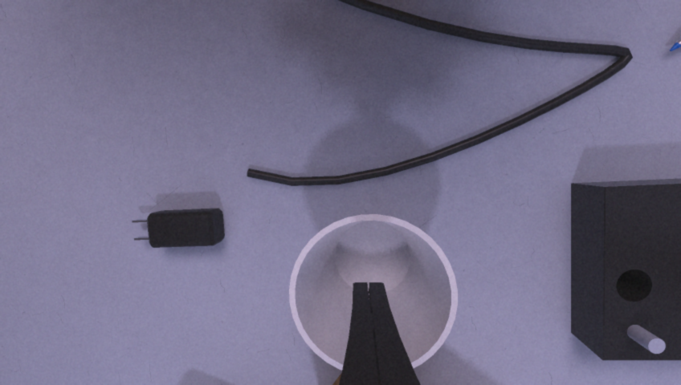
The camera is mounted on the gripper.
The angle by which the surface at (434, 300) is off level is 80°.
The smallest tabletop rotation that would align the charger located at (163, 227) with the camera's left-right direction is 3°.
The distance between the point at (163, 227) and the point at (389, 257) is 15.7 centimetres.
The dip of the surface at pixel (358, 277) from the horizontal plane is 0°.
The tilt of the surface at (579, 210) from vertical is 0°.
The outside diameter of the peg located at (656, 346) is 0.9 centimetres.
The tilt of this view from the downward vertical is 7°.
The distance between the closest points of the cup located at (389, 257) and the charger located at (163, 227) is 7.5 centimetres.
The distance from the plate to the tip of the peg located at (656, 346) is 1.6 centimetres.
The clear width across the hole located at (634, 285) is 1.9 centimetres.
